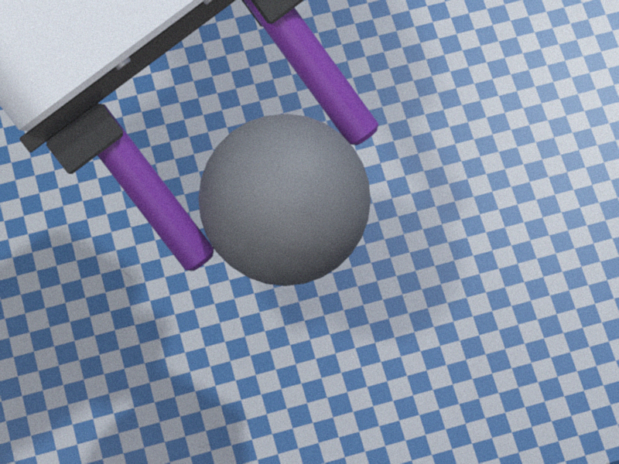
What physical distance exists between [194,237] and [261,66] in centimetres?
17.5

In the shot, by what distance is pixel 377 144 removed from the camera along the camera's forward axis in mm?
628

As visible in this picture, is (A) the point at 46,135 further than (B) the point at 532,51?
No

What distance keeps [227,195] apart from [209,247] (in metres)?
0.02

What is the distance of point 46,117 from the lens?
0.47 m

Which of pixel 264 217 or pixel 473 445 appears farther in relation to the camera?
pixel 473 445

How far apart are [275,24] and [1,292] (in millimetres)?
189

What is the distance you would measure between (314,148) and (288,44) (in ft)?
0.12

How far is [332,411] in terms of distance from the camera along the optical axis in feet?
1.93

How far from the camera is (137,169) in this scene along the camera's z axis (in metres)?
0.48

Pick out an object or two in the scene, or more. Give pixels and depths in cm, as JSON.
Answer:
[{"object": "ball", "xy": [284, 199], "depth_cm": 46.4}]

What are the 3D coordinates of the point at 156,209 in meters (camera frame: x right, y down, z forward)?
(-0.049, -0.007, 0.478)

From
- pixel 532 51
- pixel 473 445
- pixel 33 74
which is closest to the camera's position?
pixel 33 74

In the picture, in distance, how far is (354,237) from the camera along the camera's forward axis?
1.578 feet

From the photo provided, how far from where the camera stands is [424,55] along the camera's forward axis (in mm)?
643

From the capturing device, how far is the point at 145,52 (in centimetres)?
47.6

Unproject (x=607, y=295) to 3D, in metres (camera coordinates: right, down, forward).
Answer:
(0.121, 0.026, 0.606)

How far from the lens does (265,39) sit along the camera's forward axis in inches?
25.35
